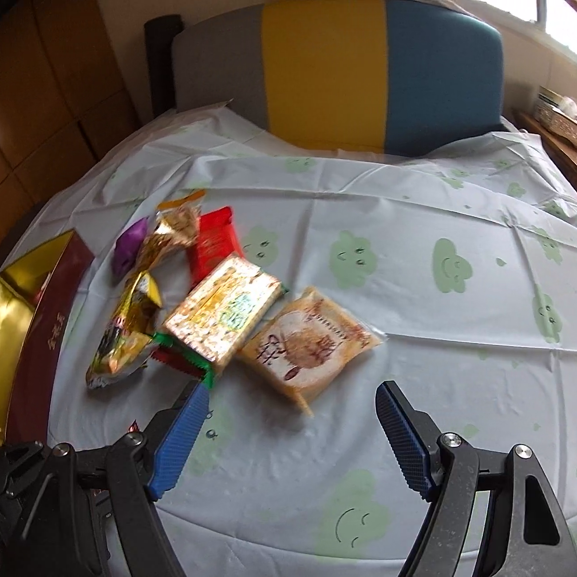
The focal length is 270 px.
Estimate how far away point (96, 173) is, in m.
0.510
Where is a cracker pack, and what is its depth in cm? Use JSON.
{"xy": [224, 313], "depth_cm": 18.1}
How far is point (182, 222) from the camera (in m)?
0.239
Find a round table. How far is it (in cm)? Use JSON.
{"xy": [448, 355], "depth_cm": 18.3}
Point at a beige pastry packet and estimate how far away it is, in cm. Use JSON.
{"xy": [309, 344], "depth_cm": 17.7}
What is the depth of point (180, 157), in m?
0.417
